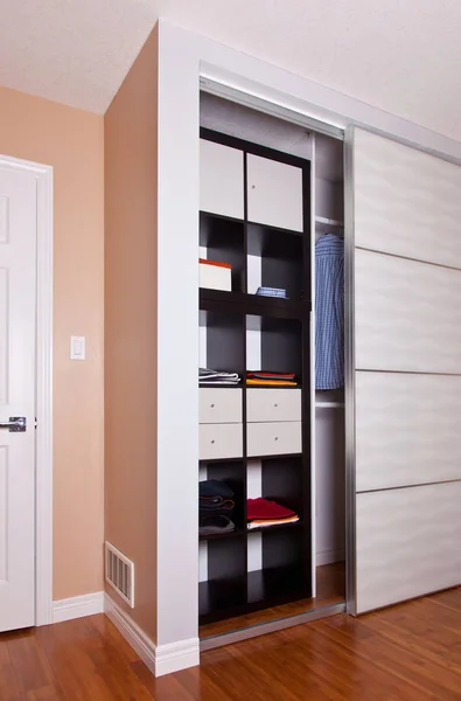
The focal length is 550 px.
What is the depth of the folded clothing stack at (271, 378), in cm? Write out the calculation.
Endpoints: (245, 379), (296, 379)
Physical size ≈ 24.6 cm
Size in pixels = 296 - 245 = 51 px
Distance = focal length · physical size / size in pixels = 550 · 24.6 / 51 = 265.3 cm
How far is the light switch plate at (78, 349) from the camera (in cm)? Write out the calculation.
Endpoints: (77, 335), (77, 360)
Physical size ≈ 11.8 cm
Size in pixels = 360 - 335 = 25 px
Distance = focal length · physical size / size in pixels = 550 · 11.8 / 25 = 259.6 cm
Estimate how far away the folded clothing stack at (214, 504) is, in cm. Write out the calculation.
Endpoints: (216, 480), (216, 532)
Physical size ≈ 23.4 cm
Size in pixels = 532 - 480 = 52 px
Distance = focal length · physical size / size in pixels = 550 · 23.4 / 52 = 247.5 cm
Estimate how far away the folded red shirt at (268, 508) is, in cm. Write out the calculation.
Endpoints: (247, 516), (296, 513)
Physical size ≈ 24.0 cm
Size in pixels = √((296 - 247)² + (516 - 513)²) = 49 px
Distance = focal length · physical size / size in pixels = 550 · 24.0 / 49 = 269.4 cm
